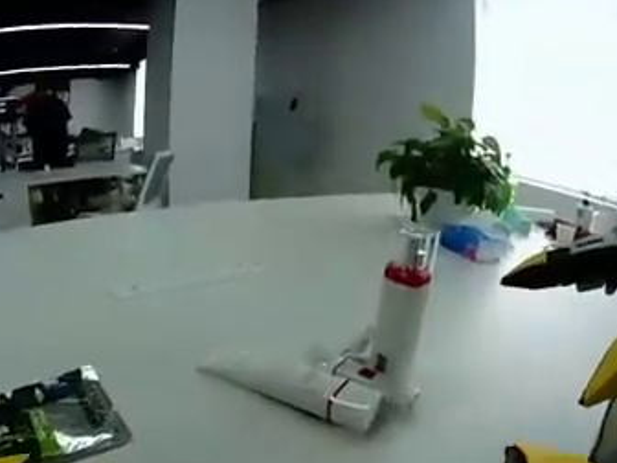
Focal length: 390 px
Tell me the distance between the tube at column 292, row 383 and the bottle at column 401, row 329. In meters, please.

about 0.11 metres

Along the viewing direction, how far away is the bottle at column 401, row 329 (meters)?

about 0.34 metres

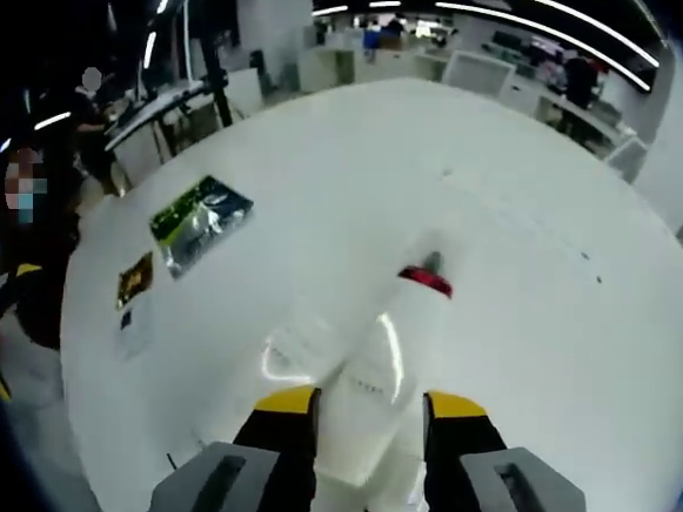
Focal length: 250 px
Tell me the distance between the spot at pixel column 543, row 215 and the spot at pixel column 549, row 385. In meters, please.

about 0.21 metres

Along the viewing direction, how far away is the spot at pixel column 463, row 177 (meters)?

about 0.28 metres

